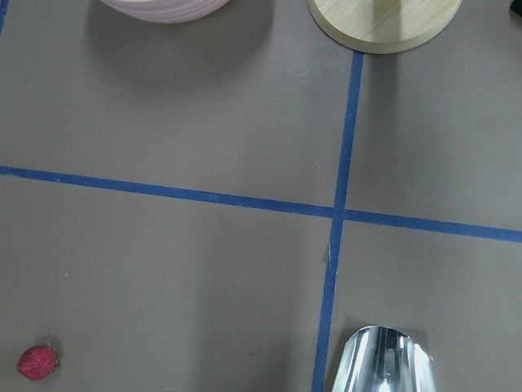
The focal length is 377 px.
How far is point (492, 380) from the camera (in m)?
0.318
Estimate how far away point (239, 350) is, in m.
0.348
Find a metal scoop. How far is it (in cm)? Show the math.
Location: (383, 359)
Edges: (341, 358), (433, 358)
Span in the image = 433 - 341 = 92 px
Actual span ≈ 7.6 cm
Depth = focal length × actual span / span in the image = 377 × 7.6 / 92 = 31.1 cm
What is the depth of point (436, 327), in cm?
32.9
